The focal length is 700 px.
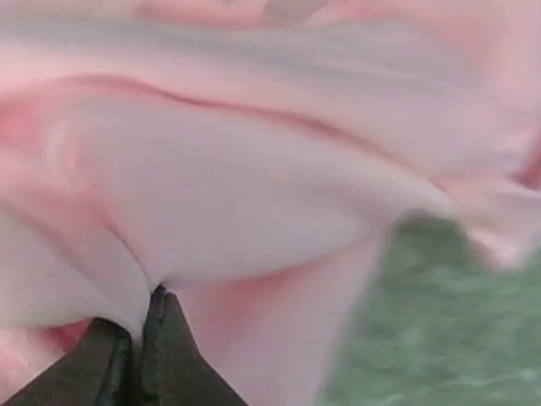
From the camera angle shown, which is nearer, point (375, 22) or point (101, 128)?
point (101, 128)

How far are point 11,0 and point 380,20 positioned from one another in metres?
0.146

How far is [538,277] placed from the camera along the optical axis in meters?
0.363

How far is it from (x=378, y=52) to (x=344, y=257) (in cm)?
7.9

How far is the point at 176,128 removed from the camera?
0.700 ft

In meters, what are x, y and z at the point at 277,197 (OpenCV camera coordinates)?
(0.002, -0.002, 0.237)

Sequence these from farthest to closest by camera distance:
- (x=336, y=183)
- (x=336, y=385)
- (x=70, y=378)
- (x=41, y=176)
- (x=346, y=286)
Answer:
(x=336, y=385) > (x=346, y=286) > (x=336, y=183) > (x=41, y=176) > (x=70, y=378)

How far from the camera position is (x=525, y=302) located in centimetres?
36.2

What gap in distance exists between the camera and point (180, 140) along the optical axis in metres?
0.214

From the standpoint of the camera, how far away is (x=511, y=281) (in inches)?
14.08

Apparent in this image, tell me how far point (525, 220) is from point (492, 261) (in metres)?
0.027

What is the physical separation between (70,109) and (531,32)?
0.653 ft

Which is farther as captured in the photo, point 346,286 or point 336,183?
point 346,286

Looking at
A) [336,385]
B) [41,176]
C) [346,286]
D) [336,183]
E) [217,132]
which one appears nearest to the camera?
[41,176]

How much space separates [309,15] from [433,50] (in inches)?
2.02

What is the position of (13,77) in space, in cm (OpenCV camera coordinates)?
(-7.3, -3.6, 19.1)

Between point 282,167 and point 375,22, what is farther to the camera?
point 375,22

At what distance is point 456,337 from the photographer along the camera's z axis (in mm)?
350

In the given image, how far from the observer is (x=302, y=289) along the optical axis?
0.271 meters

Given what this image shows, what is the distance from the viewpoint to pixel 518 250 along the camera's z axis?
0.344 m

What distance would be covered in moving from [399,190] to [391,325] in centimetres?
9.2

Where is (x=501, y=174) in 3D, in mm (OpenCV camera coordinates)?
(95, -12, 309)

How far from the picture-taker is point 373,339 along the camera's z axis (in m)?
0.334
